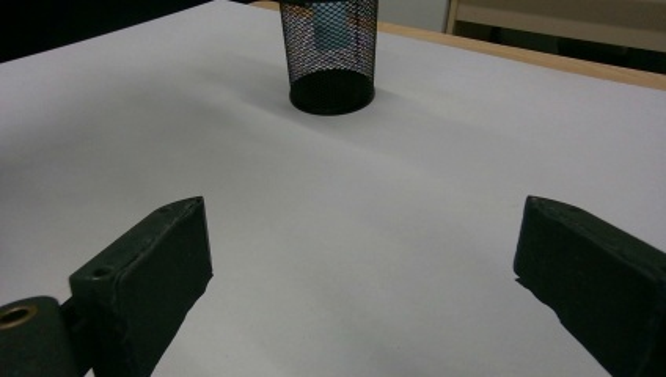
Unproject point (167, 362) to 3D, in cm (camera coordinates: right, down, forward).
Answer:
(-7.5, 7.9, 15.4)

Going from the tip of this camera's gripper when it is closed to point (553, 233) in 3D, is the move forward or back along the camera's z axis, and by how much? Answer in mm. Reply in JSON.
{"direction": "back", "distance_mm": 31}

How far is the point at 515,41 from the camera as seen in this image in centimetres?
169.9

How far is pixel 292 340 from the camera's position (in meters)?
0.159

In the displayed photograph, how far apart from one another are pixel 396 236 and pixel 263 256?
3.09 inches

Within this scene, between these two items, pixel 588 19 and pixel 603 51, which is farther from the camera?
pixel 603 51

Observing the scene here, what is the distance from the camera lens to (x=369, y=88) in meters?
0.312

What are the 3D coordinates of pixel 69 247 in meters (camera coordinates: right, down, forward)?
(-0.160, 0.036, 0.206)

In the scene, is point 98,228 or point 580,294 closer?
point 580,294

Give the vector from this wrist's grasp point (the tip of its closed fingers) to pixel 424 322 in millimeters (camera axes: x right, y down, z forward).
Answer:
(35, 58, 50)

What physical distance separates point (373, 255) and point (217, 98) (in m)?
0.240

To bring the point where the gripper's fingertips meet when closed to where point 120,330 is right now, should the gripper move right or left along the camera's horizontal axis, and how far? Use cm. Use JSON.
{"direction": "left", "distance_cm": 4.5}

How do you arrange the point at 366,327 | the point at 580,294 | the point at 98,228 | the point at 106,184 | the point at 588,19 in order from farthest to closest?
the point at 588,19 → the point at 106,184 → the point at 98,228 → the point at 366,327 → the point at 580,294

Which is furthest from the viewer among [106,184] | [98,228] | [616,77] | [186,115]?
[616,77]

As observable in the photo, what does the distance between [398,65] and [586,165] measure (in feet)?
0.696

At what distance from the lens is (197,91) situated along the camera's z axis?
0.353 m

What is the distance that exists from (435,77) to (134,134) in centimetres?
29.4

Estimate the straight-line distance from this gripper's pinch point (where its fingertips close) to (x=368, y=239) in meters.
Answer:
0.093

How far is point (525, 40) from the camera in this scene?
1668mm

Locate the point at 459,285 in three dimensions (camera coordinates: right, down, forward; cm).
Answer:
(6.6, 5.0, 17.6)

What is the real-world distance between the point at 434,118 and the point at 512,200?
106 mm

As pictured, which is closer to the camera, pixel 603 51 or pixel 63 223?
pixel 63 223

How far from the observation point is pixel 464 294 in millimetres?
172

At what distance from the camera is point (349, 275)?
184mm

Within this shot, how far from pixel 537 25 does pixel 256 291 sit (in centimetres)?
145.5

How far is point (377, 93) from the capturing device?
334mm

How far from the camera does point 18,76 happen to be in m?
0.405
